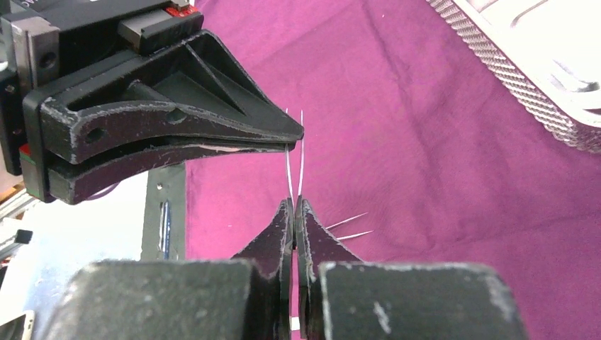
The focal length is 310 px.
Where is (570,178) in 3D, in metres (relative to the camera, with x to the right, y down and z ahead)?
(0.189, 0.005, 0.211)

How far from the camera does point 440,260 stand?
236mm

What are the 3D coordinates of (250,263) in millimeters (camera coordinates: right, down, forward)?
(-6, 11, 36)

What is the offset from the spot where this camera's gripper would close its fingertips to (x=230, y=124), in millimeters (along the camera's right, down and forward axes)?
(-32, -40, 3)

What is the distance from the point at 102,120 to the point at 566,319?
0.891 feet

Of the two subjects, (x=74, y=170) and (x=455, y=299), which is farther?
(x=74, y=170)

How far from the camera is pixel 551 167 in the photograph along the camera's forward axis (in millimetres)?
219

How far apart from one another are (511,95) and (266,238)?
254 mm

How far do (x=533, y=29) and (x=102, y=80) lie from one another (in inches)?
12.48

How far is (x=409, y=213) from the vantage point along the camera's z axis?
0.259 meters

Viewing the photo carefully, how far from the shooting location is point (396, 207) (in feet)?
0.876

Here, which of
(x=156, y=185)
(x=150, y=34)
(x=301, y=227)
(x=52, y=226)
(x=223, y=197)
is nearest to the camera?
(x=301, y=227)

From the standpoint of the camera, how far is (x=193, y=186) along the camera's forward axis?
16.53 inches

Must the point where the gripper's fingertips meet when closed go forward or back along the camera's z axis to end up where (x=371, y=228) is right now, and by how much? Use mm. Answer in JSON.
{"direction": "forward", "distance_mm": 123}

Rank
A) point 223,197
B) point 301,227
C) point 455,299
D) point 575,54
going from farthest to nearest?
point 223,197
point 575,54
point 301,227
point 455,299

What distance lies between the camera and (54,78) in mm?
102

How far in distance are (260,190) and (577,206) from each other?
10.92 inches

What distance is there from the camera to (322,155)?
32.8 centimetres

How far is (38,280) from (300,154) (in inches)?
22.47

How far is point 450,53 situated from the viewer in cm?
29.0

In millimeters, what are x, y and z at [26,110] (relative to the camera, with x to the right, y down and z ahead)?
(-87, -19, 97)

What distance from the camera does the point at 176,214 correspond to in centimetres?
41.6

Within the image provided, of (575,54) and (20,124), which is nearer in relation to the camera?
(20,124)

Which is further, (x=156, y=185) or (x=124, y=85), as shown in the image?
(x=156, y=185)

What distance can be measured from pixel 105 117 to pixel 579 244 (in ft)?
0.899

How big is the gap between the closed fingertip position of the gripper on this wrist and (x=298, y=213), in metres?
0.027

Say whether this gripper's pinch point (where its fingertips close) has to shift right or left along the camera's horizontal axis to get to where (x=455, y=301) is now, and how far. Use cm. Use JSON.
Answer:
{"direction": "right", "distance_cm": 1.8}
